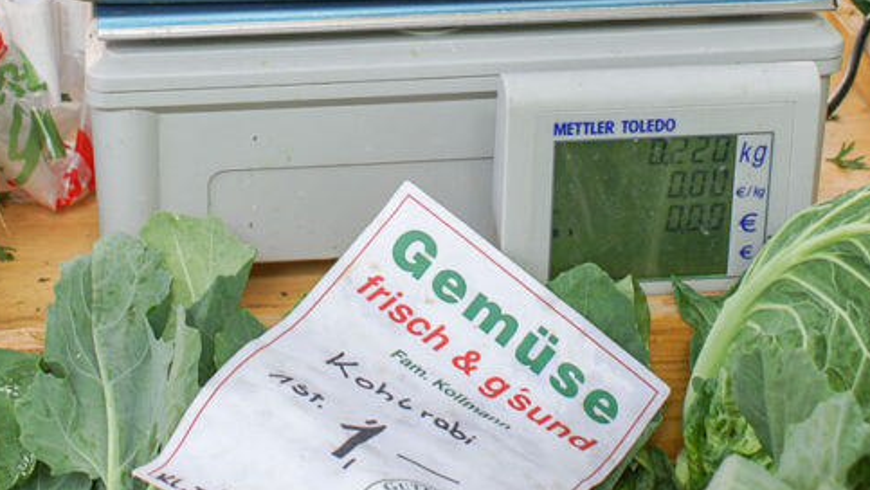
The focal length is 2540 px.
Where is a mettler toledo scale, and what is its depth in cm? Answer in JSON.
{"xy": [481, 121], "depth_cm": 128.4}
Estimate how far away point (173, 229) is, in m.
1.268
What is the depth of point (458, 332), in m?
1.268
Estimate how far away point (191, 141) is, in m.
1.276
